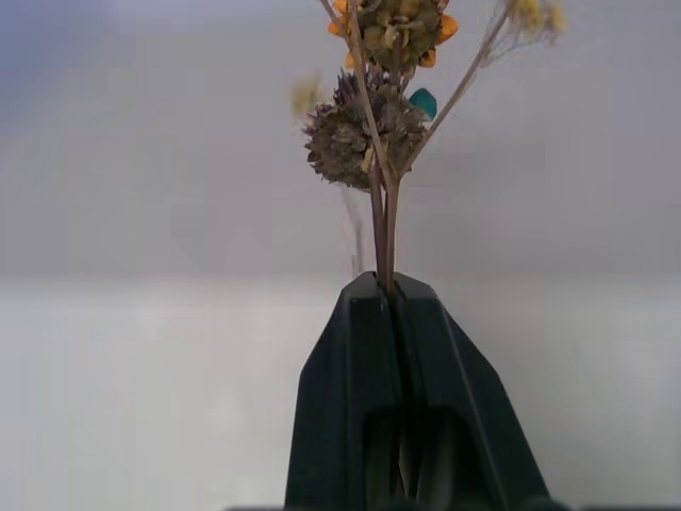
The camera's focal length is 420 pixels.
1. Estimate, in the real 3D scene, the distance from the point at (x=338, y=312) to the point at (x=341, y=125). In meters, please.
0.046 m.
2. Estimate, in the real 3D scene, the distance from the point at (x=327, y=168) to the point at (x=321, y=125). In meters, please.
0.010 m.
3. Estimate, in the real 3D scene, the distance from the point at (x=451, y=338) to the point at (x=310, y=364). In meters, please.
0.024 m.
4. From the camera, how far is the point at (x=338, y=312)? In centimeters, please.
7.8 cm.
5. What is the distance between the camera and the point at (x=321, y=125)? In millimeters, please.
101 mm.
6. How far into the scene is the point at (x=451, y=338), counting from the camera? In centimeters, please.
7.1 cm.
